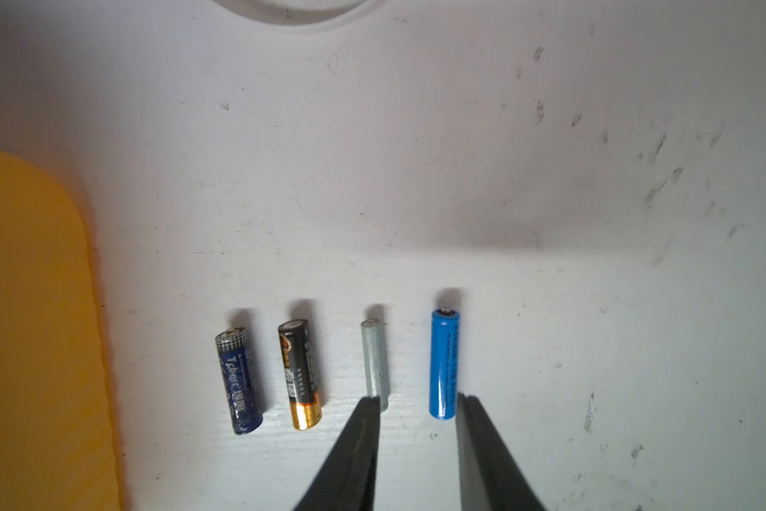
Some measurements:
Operator: to reach the black-and-copper battery seen at (305, 407) do the jaws go right? Write 1 for yes and 0 for no.
Robot: 0
Operator: to reach the slim silver battery seen at (371, 327) do the jaws go right? Write 1 for yes and 0 for no.
Robot: 0
Operator: to reach the dark blue battery seen at (231, 342) do the jaws go right? Write 1 for yes and 0 for no.
Robot: 0
Operator: Approach-axis distance from fingertips to the dark blue battery seen at (231, 342), please. A rough figure will do.
Robot: 2 inches.
